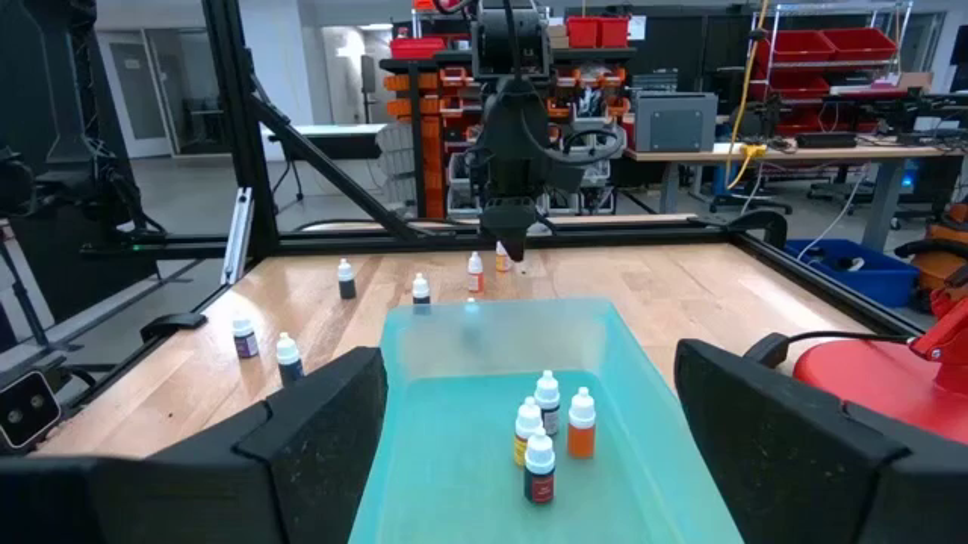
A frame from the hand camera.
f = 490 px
Operator: Move the red-based desk lamp @ (899, 375), not the camera: which way, horizontally, gets it centred in the image?
A: left
B: right
Robot: A
Operator: Measured from the gripper's fingertips, which is farther: the white cap @ (539, 454) or the bottle @ (583, 402)?
A: the bottle
B: the white cap
Robot: A
Operator: In the camera frame, which vertical direction should the end effector take to reach the red-based desk lamp @ (899, 375): down or up?
A: down
B: up
Robot: A
Operator: Would the fingertips undershoot the red-based desk lamp @ (899, 375) if the gripper advanced 10 in?
A: No
B: Yes
Robot: A
